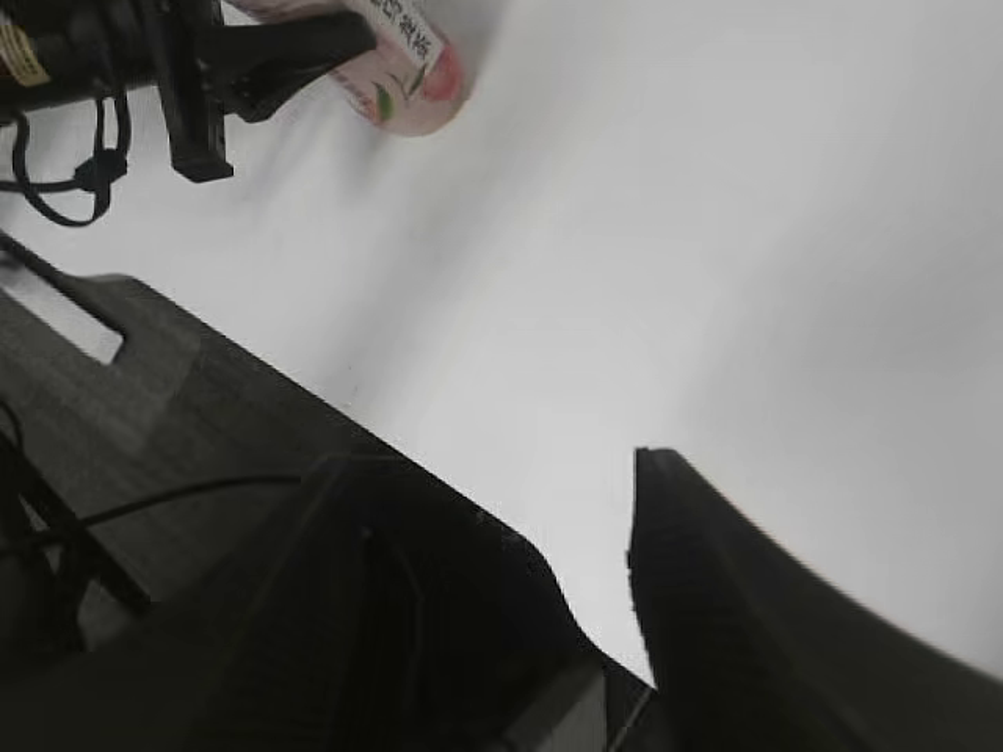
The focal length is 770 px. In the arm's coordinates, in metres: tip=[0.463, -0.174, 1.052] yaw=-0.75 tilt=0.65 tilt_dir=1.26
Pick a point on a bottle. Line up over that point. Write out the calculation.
Bottle: at (401, 85)
Where the gripper would land: (661, 478)
Offset right in the picture ≈ -0.115 m
Offset up in the picture ≈ 0.198 m
Picture right, in the arm's axes = (cos(yaw), sin(yaw)) = (cos(-0.75), sin(-0.75)) = (0.732, -0.682)
Picture up, in the arm's axes = (-sin(yaw), cos(yaw)) = (0.682, 0.732)
Move = offset right · picture right + offset up · picture up = -0.115 · (0.732, -0.682) + 0.198 · (0.682, 0.732) = (0.051, 0.223) m
New position = tip + move = (0.463, -0.174) + (0.051, 0.223) = (0.514, 0.049) m
Length of the move = √(0.051² + 0.223²) = 0.229 m
Lined up to begin with (within 0.02 m)? 0.229 ≥ 0.02, so no
